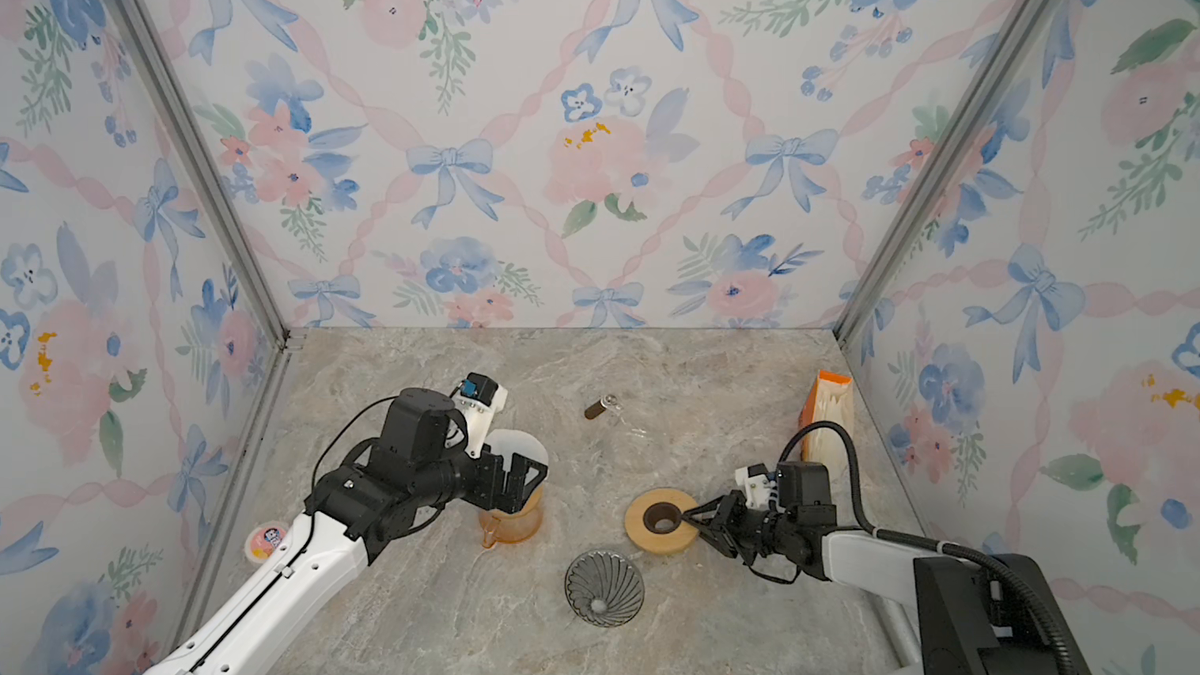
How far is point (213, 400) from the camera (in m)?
1.032
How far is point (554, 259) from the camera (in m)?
1.137
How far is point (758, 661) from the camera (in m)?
0.829
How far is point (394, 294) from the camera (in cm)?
119.5
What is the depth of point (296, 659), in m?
0.826
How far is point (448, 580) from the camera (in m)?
0.904
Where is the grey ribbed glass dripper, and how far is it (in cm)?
(604, 587), 85.8 cm
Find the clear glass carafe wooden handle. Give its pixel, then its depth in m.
(597, 406), 1.008 m
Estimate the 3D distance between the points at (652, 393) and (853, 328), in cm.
46.4
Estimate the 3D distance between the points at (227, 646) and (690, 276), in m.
1.004
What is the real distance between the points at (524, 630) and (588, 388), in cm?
46.7
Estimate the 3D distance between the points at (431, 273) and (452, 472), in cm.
61.6
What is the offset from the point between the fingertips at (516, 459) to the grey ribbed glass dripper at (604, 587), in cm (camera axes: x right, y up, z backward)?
12.6, -19.7, -9.5
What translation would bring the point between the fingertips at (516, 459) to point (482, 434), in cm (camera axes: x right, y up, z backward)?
-3.7, 3.8, 9.3
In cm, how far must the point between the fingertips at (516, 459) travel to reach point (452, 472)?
14.2
